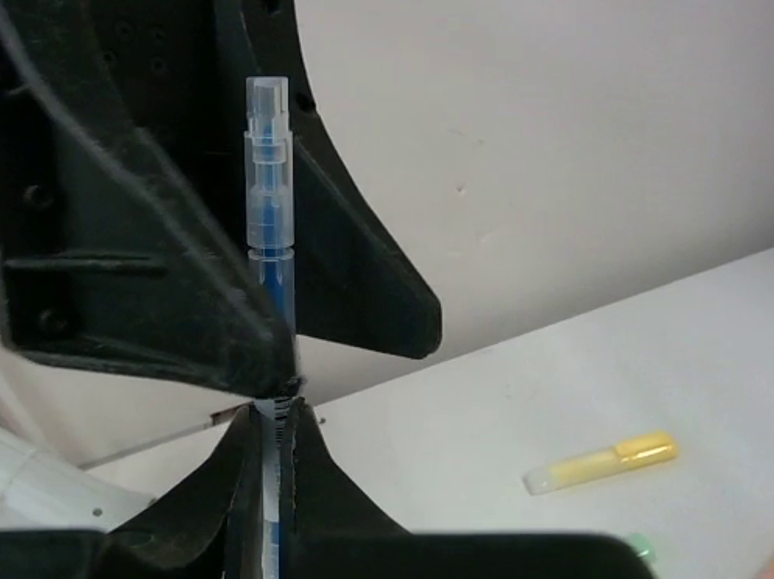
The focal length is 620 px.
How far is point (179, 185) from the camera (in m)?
0.127
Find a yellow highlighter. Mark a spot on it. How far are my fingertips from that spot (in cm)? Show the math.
Where the fingertips would meet: pixel (280, 418), depth ≈ 14.9 cm
Yellow highlighter: pixel (603, 463), depth ≈ 50.0 cm
Forward = object depth − fingertip depth = 50.0 − 14.9 = 35.1 cm
Right of the fingertips ≈ 25.2 cm
Down from the fingertips ≈ 8.2 cm
Total distance = √(forward² + right² + down²) = √(35.1² + 25.2² + 8.2²) = 44.0 cm
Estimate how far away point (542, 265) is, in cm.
68.8
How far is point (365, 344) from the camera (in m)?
0.154
